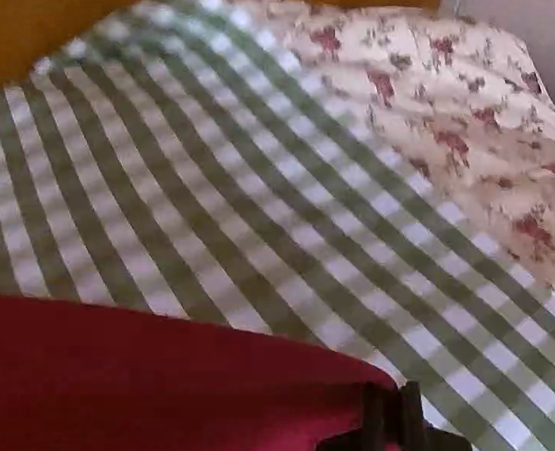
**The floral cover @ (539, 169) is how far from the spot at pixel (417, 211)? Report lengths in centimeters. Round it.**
16cm

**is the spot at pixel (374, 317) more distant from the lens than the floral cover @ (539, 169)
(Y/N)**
N

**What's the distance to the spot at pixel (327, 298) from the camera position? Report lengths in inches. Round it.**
10in

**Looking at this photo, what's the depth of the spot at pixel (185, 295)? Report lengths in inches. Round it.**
10in

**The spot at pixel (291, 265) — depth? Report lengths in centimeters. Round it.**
27cm

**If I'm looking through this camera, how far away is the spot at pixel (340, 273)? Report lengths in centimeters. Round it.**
27cm

